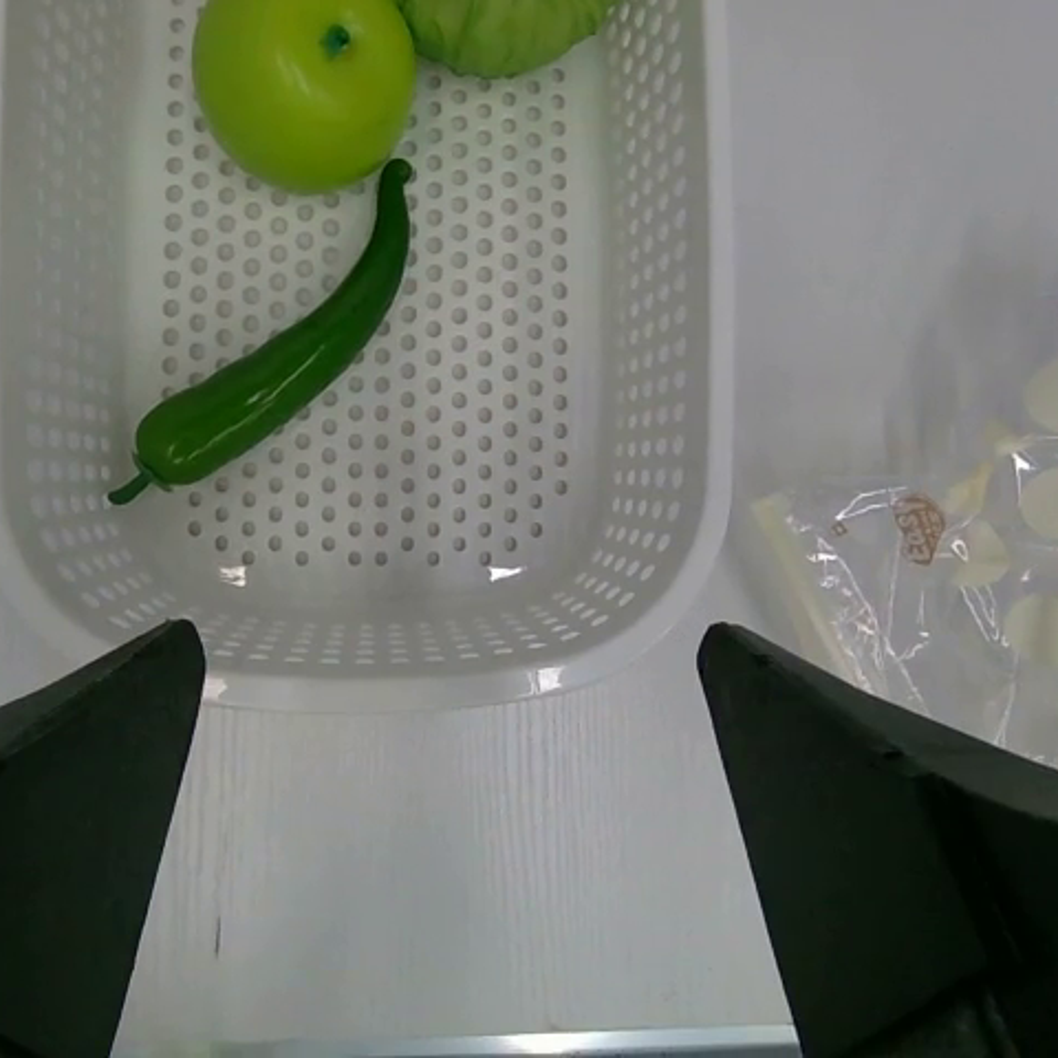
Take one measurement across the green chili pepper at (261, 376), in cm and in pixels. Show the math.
Actual span ≈ 14.2 cm
Edges: (159, 483), (408, 224)
Apparent span = sqrt((408 - 159)^2 + (483 - 224)^2) = 359 px
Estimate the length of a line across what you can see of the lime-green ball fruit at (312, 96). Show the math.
Actual span ≈ 7.4 cm
Edges: (199, 96), (411, 96)
Apparent span = 411 - 199 = 212 px
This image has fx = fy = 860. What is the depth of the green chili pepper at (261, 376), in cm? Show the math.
Distance = focal length * actual span / apparent span = 860 * 14.2 / 359 = 34.0 cm
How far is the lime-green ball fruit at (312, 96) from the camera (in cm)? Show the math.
Distance = focal length * actual span / apparent span = 860 * 7.4 / 212 = 30.0 cm
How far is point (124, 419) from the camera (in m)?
0.340
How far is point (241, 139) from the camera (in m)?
0.301
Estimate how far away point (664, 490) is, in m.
0.307
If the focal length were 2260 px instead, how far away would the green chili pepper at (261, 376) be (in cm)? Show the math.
Distance = focal length * actual span / apparent span = 2260 * 14.2 / 359 = 89.4 cm
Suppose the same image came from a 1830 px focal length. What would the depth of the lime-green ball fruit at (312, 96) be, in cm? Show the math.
Distance = focal length * actual span / apparent span = 1830 * 7.4 / 212 = 63.9 cm
